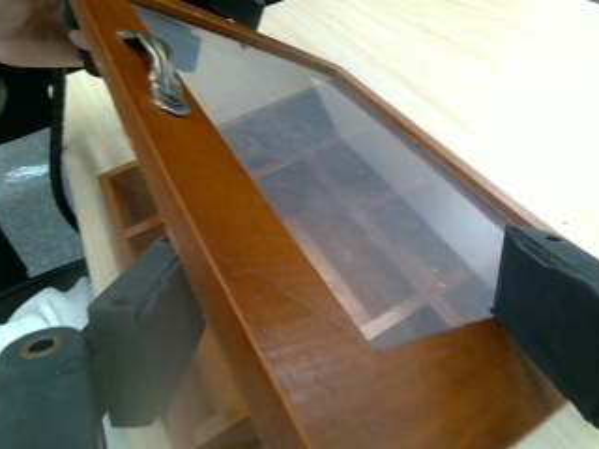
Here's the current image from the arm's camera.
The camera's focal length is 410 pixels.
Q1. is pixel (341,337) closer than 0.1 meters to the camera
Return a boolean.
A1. True

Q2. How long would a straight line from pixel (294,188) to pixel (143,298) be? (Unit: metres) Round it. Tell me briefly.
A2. It comes to 0.10 meters.

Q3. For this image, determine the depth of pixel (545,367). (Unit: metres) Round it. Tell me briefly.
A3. The camera is 0.08 meters from pixel (545,367).

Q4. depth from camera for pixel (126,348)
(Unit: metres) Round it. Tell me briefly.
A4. I'd say 0.07 meters.

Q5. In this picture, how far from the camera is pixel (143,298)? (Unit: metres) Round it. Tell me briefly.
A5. Its depth is about 0.07 meters.

